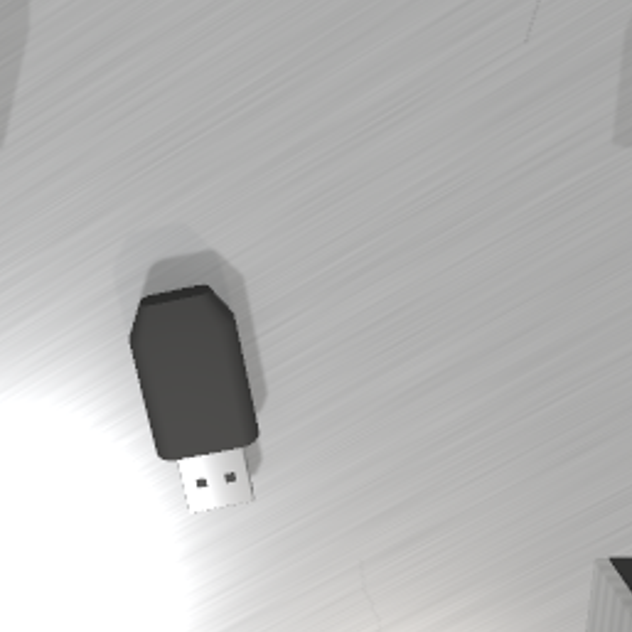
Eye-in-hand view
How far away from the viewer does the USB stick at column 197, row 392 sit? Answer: 18.1 centimeters.
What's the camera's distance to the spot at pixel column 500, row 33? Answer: 17.6 centimeters.
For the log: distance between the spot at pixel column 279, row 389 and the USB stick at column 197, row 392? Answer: 1.8 centimeters.
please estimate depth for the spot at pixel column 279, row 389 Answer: 19.2 centimeters.
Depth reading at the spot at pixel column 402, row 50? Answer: 17.5 centimeters.
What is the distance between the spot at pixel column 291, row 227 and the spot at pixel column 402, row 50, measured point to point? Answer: 3.5 centimeters.
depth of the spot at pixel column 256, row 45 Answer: 17.2 centimeters.
